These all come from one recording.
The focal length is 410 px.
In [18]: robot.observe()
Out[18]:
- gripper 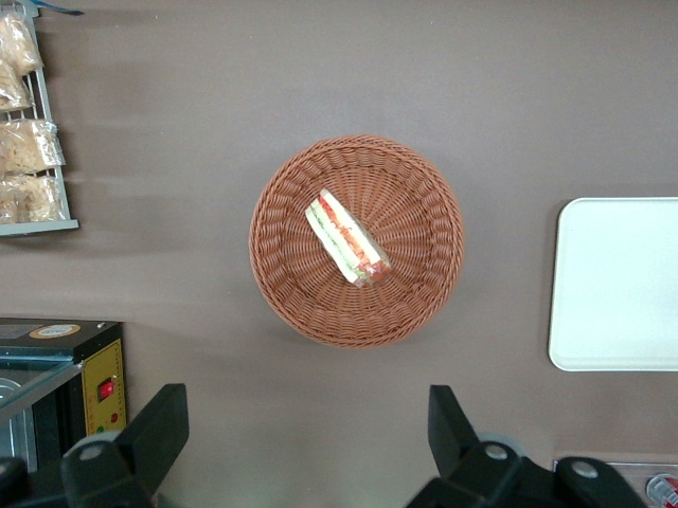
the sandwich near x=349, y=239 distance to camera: 510 millimeters
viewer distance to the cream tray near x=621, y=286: 611 millimeters
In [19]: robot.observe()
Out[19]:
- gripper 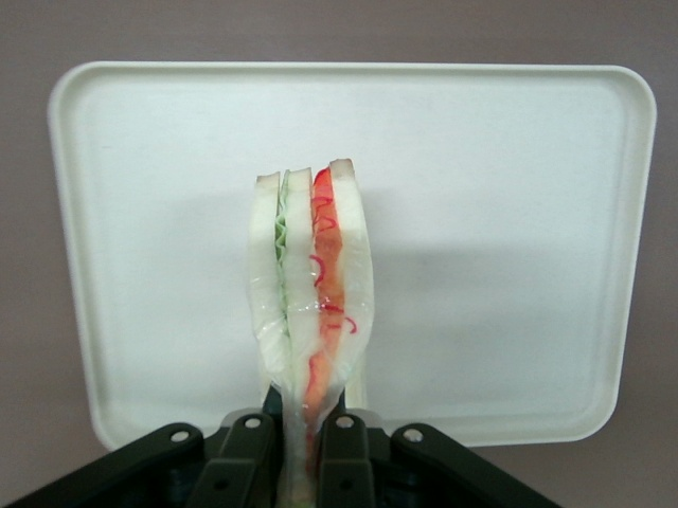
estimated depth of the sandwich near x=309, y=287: 163 millimeters
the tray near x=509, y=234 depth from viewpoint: 281 millimeters
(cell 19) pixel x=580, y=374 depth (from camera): 305 millimeters
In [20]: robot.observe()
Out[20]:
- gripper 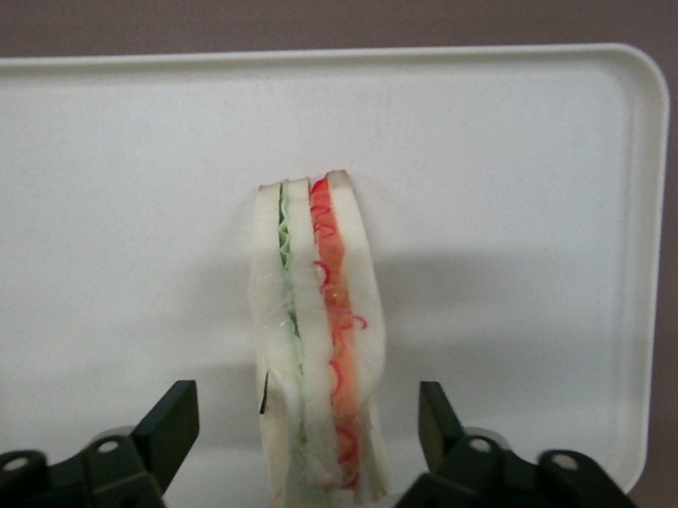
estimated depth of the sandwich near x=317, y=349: 155 millimeters
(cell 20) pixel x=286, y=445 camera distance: 152 millimeters
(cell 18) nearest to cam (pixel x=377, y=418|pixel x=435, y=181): Pixel x=435, y=181
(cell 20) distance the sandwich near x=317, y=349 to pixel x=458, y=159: 127 millimeters
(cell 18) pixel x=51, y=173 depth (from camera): 598 millimeters
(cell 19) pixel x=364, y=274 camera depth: 167 millimeters
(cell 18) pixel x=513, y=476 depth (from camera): 95 millimeters
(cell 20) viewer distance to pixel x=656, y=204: 225 millimeters
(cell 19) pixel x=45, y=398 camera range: 292 millimeters
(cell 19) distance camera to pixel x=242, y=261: 276 millimeters
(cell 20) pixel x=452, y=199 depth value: 218 millimeters
